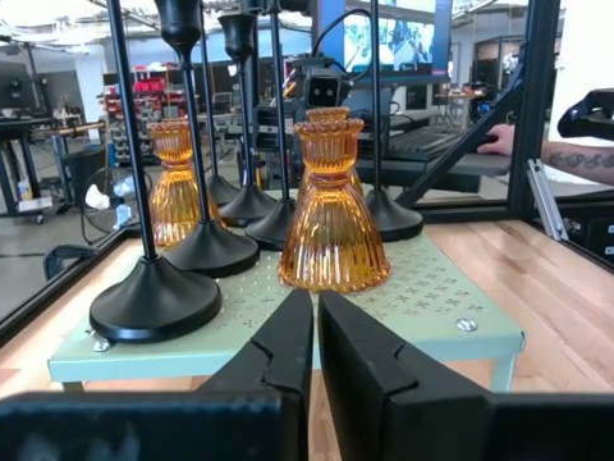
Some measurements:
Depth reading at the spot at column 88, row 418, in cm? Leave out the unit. 3.4
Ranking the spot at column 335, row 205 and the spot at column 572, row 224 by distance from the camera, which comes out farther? spot at column 572, row 224
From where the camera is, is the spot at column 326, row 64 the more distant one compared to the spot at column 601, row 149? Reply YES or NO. NO.
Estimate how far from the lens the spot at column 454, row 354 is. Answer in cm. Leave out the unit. 20.0
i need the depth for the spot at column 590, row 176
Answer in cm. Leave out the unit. 78.6
